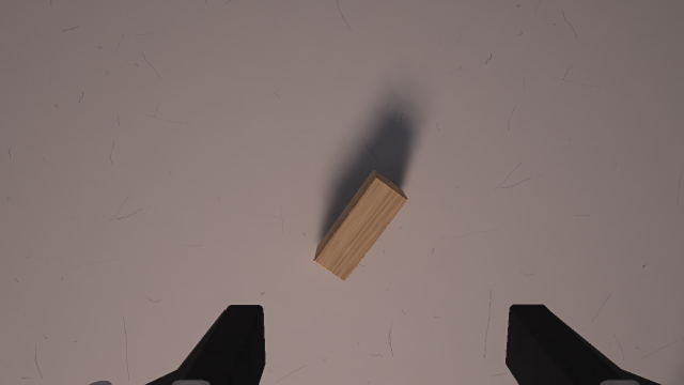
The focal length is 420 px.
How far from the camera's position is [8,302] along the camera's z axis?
312mm

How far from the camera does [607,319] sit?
302 mm

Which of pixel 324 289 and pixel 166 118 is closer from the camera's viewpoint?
pixel 166 118

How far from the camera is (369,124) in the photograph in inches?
11.02

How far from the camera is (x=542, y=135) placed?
27.8cm

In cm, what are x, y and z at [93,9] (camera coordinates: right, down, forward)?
(-16.2, -11.9, 27.0)

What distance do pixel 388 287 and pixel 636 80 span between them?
0.702ft

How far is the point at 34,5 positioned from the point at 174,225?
0.168 meters

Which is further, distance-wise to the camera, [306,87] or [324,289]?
[324,289]

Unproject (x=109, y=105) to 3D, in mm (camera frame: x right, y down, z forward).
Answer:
(-158, -59, 282)

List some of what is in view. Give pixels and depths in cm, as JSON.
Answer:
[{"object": "block", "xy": [359, 226], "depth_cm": 26.2}]

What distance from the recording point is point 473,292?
0.301m

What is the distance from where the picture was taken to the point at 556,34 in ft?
0.873

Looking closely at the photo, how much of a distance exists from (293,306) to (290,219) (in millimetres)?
66

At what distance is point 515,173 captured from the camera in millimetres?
284

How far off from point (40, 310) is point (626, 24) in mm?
455

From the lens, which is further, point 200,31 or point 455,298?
point 455,298

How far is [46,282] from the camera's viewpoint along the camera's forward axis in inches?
12.14
